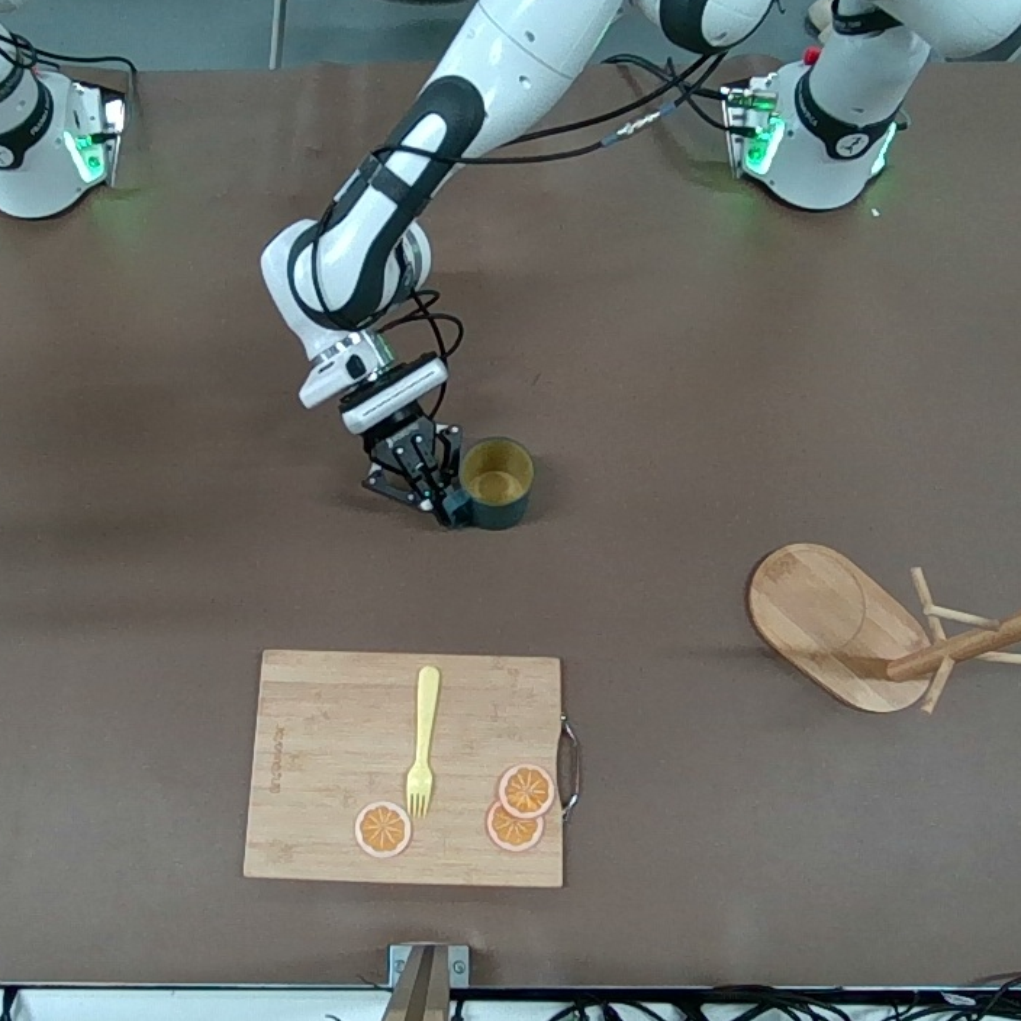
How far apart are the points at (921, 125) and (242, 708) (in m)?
1.198
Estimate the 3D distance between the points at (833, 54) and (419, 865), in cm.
100.9
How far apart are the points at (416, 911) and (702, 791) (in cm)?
32.5
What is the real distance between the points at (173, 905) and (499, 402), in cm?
67.5
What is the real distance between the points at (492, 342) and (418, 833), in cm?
59.9
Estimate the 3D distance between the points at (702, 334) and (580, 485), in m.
0.264
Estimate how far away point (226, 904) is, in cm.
98.6
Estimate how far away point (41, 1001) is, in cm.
96.5
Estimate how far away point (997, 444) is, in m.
1.159
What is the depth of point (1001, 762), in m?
1.020
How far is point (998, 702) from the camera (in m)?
1.045
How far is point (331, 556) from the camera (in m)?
1.120
